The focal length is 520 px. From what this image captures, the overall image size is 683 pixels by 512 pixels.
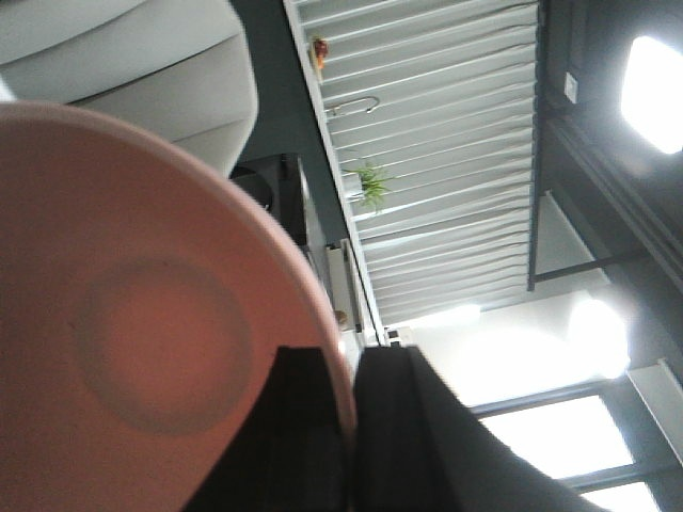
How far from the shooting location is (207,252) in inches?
6.10

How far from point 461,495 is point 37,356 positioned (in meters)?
0.145

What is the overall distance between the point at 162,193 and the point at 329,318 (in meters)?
0.063

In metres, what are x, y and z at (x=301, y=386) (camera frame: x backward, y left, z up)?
(-0.100, 0.007, -0.027)

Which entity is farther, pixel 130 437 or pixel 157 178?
pixel 130 437

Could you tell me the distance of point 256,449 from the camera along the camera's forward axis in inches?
3.29

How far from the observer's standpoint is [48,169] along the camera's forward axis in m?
0.134

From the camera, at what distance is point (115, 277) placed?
6.45 inches

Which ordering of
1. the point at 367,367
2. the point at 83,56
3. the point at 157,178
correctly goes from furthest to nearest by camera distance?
the point at 83,56, the point at 157,178, the point at 367,367

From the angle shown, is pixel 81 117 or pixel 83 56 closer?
pixel 81 117

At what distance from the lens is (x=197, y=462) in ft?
0.526

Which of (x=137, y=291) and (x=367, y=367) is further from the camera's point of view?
(x=137, y=291)

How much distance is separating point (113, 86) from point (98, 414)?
0.966m

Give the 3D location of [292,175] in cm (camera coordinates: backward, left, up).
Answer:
(-219.8, 19.0, 28.6)

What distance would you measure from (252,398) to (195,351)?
0.077 feet

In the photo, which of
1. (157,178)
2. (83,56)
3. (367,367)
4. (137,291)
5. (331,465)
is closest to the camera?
(331,465)

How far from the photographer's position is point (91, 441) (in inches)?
6.55

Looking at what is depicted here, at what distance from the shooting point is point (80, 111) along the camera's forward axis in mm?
112

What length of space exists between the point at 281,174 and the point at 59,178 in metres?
2.082

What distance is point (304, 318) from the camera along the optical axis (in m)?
0.141

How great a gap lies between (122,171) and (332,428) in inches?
3.42

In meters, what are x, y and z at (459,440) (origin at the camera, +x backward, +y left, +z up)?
(-0.081, -0.019, -0.030)

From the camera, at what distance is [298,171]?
2220mm
